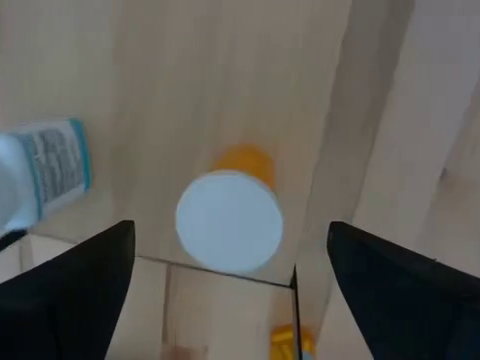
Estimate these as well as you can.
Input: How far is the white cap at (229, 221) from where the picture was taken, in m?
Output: Approximately 0.144 metres.
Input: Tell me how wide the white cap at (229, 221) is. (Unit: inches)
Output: Approximately 1.9 inches.
